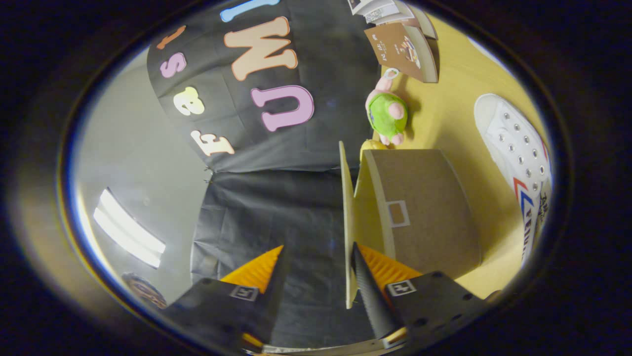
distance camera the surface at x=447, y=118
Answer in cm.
21.6 centimetres
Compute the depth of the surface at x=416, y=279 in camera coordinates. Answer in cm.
6.5 centimetres
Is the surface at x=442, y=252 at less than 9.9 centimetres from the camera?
no
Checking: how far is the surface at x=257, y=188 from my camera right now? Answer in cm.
107.3 centimetres
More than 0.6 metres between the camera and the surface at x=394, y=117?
no
